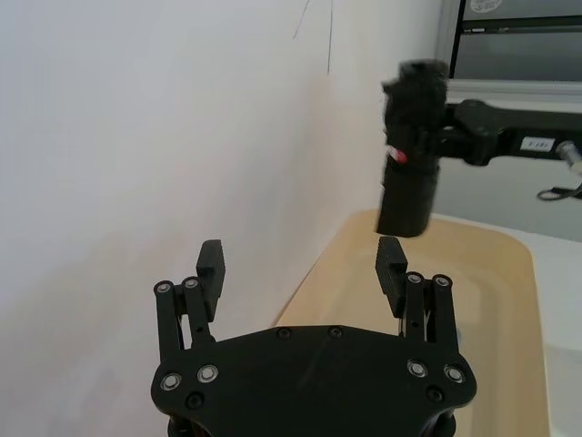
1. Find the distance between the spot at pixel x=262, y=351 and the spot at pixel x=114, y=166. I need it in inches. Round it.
5 inches
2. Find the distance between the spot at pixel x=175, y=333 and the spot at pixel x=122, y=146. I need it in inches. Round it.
4 inches
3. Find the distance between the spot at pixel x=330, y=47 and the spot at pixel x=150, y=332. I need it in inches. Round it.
14 inches
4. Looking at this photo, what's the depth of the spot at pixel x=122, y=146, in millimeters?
191 millimeters
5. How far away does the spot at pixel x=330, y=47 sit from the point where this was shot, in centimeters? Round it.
42 centimeters
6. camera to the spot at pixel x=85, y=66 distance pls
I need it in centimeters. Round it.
17 centimeters
